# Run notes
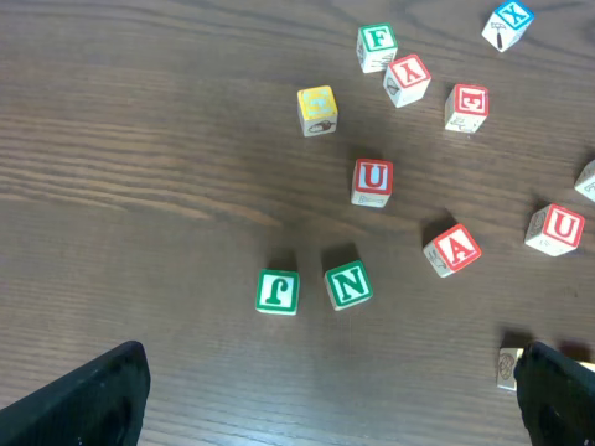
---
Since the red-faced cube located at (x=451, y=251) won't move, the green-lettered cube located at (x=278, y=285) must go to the right in the image to meet it.
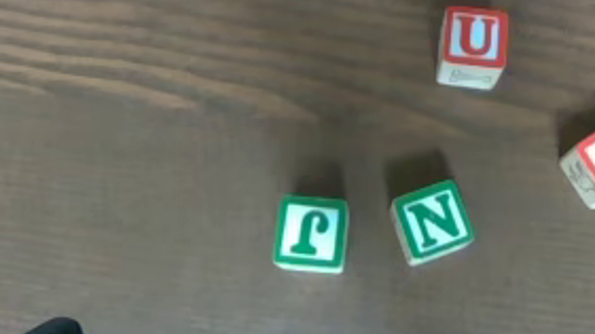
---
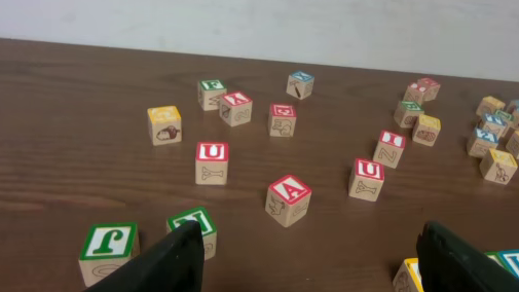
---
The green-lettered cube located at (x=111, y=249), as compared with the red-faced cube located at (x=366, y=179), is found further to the left in the image.
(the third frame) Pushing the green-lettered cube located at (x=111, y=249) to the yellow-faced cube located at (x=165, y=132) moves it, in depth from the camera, farther
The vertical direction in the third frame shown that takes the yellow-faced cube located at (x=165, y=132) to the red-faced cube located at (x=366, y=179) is down.
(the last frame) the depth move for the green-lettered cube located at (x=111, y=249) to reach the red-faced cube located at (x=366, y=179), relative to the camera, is farther
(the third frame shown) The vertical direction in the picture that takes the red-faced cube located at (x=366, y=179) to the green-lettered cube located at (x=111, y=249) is down.
